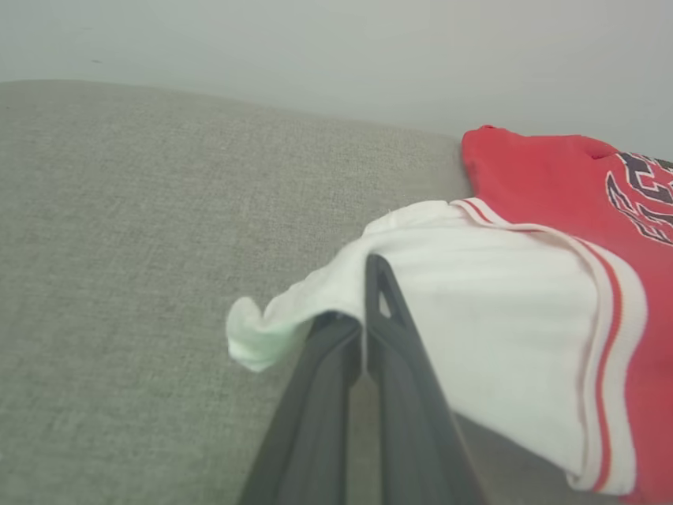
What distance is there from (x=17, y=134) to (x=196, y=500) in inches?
9.91

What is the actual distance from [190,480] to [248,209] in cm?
13.0

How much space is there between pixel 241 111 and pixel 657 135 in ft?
1.616

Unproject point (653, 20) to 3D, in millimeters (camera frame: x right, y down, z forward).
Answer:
(325, -240, 349)

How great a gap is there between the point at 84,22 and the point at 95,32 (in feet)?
0.043

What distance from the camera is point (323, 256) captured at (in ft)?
0.647

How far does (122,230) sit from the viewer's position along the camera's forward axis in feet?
0.651

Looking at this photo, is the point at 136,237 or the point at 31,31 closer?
the point at 136,237

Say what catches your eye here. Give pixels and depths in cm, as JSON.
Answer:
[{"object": "pale wall", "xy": [379, 31], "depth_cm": 39.9}]

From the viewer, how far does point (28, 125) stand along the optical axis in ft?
0.859

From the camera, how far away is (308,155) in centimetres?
26.3

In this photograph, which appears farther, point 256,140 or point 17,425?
point 256,140

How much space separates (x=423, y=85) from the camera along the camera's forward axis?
43.3cm

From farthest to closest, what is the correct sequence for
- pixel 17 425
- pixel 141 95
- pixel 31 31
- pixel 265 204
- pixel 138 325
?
pixel 31 31 > pixel 141 95 > pixel 265 204 > pixel 138 325 > pixel 17 425

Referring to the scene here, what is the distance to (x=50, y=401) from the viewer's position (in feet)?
0.467

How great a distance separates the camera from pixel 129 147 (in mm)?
250

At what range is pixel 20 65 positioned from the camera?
1.589ft

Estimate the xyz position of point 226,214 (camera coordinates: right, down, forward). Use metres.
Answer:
(-0.059, -0.021, 0.213)
